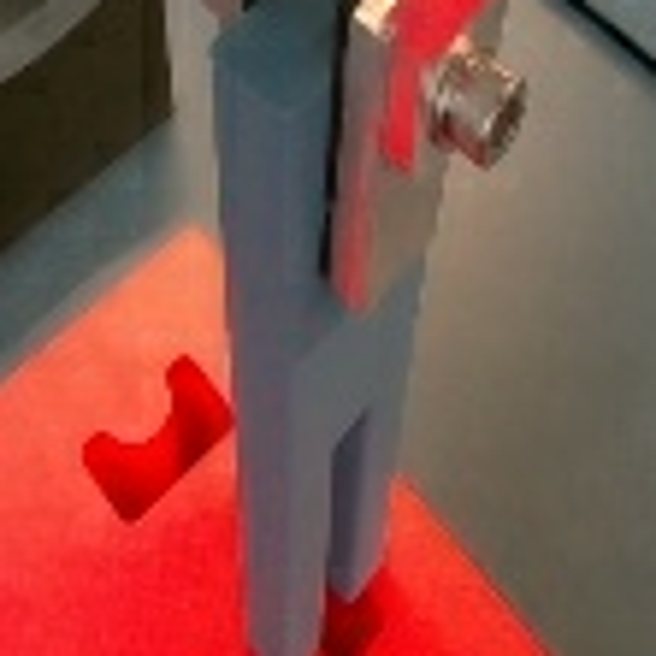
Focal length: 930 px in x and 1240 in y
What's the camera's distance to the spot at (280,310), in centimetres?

Maybe 14.3 centimetres.

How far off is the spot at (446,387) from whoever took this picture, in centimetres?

It's about 33.9 centimetres away.

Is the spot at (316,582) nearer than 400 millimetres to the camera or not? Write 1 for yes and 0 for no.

1

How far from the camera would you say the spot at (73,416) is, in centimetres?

Depth: 27.0 centimetres.

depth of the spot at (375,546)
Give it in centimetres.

22.8 centimetres, roughly.

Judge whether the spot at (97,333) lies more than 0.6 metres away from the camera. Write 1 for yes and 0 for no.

0

